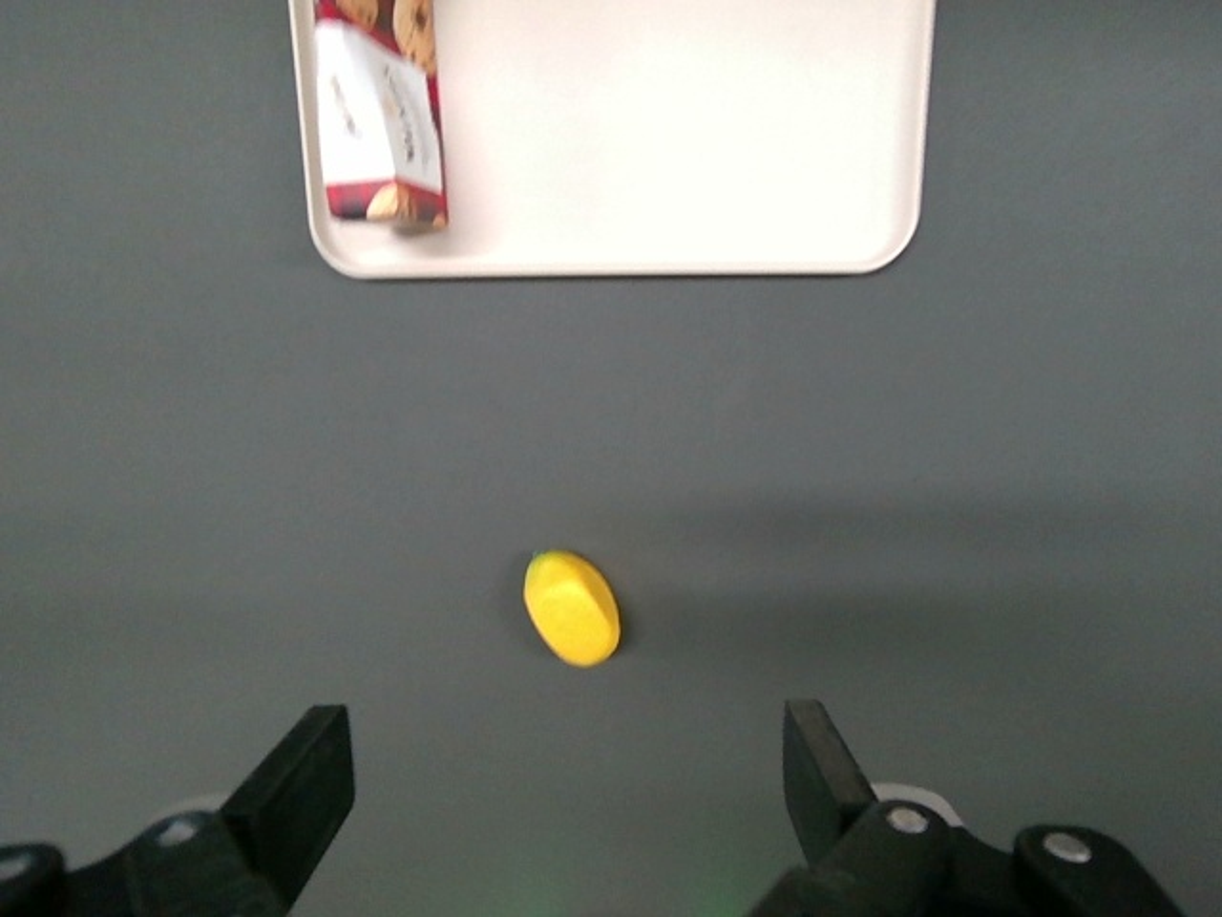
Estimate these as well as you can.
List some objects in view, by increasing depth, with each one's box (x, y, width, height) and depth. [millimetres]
1. red white cookie box: [315, 0, 134, 231], 394 mm
2. white tray: [290, 0, 646, 279], 451 mm

